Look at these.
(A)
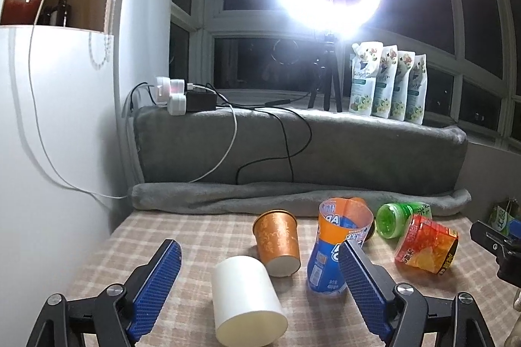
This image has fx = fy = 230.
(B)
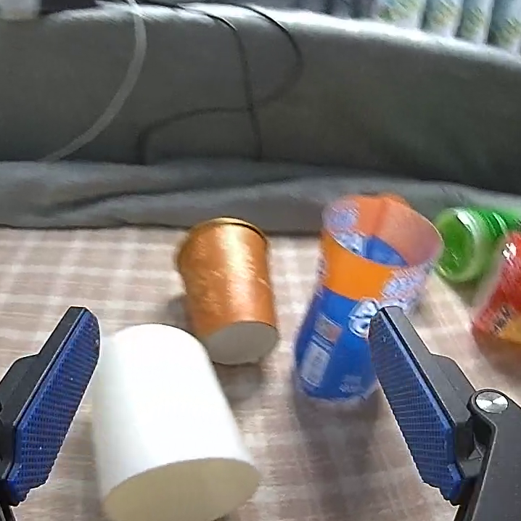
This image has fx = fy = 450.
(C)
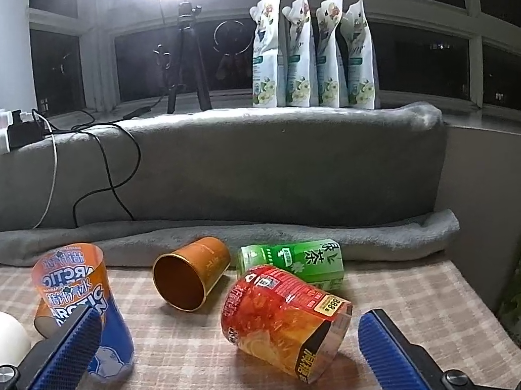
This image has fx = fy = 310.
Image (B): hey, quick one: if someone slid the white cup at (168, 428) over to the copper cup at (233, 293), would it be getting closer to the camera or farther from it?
farther

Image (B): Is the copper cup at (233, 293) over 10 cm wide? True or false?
false

